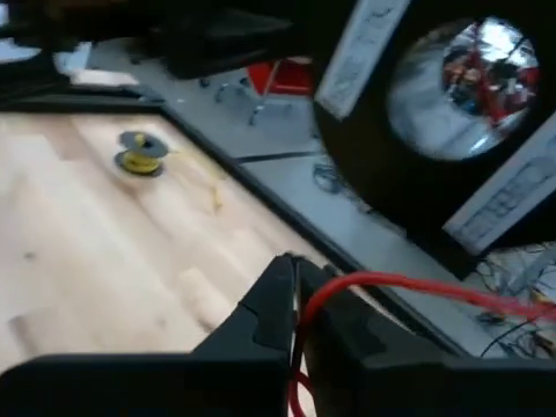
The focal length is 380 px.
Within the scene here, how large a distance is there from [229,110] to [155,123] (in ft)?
8.623

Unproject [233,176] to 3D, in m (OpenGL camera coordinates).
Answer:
(-0.072, 0.051, -0.597)

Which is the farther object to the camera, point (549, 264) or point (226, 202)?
point (549, 264)

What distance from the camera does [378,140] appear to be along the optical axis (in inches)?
3.46

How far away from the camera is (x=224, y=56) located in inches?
4.84

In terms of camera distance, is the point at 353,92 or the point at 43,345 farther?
the point at 43,345

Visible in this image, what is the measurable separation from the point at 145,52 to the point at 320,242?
41.4cm

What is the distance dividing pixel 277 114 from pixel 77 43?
3629 mm

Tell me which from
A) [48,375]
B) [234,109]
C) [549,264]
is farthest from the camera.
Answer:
[234,109]

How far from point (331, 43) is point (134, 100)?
0.634 m

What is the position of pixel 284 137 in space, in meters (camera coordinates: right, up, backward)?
(0.049, 0.599, -3.164)

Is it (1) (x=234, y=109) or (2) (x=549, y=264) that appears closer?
(2) (x=549, y=264)

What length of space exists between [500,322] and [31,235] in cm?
236.6

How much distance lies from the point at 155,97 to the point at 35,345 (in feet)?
1.706

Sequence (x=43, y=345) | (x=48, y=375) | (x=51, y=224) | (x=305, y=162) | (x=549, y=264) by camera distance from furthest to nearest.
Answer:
(x=305, y=162) > (x=549, y=264) > (x=51, y=224) > (x=43, y=345) > (x=48, y=375)

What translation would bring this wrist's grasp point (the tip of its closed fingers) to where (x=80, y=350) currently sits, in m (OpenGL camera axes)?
(-0.156, -0.089, -0.167)

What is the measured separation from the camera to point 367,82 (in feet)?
0.283

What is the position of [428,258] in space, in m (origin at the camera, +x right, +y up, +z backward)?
(0.938, -0.316, -2.394)

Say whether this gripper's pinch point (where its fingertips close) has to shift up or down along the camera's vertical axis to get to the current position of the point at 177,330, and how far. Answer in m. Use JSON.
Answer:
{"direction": "down", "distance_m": 0.089}

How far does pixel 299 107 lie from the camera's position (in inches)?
157.94

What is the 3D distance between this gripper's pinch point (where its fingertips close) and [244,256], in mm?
346

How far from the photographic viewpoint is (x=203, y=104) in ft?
10.027

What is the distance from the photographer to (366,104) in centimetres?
8.8

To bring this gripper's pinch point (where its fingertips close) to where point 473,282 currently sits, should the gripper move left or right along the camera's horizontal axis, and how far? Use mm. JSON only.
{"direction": "right", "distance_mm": 1187}

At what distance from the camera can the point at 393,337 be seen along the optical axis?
0.064m

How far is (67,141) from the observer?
0.492m

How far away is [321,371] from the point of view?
0.259ft
